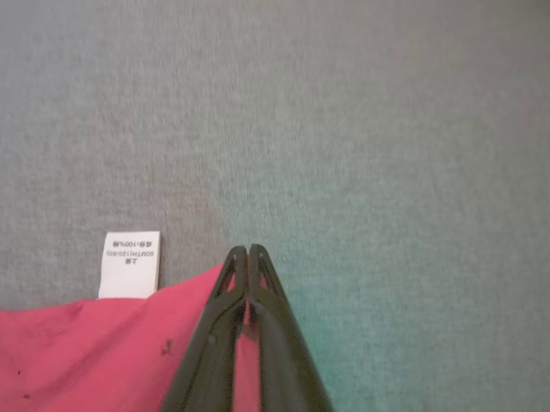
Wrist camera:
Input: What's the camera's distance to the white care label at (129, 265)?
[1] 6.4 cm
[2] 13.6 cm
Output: [2]
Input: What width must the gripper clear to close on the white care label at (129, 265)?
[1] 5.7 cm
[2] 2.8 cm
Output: [2]
